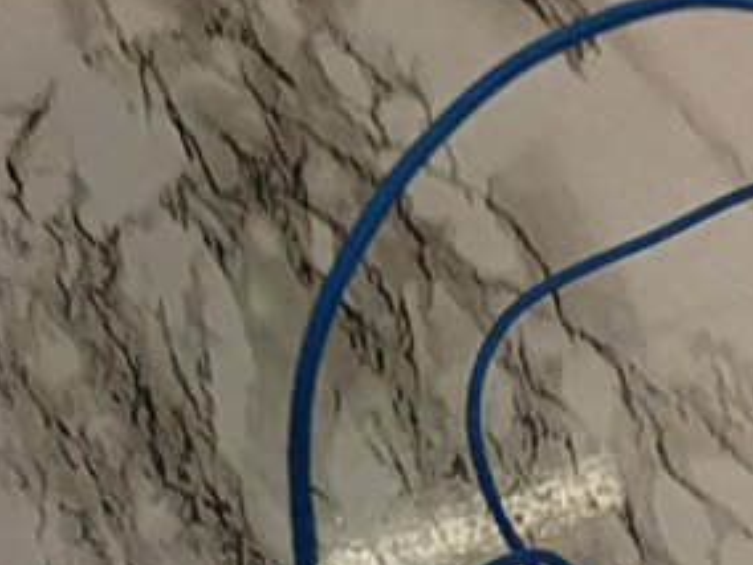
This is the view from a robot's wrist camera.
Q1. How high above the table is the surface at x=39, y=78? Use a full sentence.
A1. Measured up from the table, the surface at x=39, y=78 is at 0.0 centimeters.

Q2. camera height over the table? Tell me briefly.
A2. The camera is 19.0 centimeters above the table.

